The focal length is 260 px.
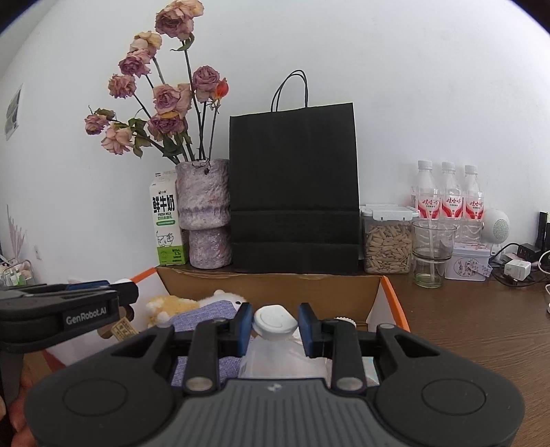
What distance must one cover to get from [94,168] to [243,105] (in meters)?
0.607

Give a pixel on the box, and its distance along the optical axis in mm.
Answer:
[275, 285], 321 mm

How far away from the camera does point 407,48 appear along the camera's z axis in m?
0.406

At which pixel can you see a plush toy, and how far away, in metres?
(172, 306), 0.270 metres

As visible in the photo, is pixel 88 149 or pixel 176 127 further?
pixel 88 149

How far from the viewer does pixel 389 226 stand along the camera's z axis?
1.453 feet

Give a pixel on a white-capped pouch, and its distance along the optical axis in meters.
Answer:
(275, 323), 0.128 meters

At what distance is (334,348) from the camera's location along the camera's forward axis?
0.075 metres

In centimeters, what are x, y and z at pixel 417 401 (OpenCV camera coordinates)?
(3.2, 3.5, 4.4)

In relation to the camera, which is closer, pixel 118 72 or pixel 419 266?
pixel 419 266

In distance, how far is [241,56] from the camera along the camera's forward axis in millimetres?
510

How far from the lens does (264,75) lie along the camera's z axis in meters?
0.514

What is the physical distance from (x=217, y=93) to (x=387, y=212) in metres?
0.359

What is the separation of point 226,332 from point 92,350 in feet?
0.788

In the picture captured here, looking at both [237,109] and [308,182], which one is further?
[237,109]

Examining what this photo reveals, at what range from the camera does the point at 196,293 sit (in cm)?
35.5

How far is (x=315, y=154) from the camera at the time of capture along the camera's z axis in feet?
1.450

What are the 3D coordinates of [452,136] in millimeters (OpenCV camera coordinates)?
(406, -258, 443)

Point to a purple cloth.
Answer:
(206, 316)

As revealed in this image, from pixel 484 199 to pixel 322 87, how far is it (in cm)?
46.8

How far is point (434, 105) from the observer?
43.5cm
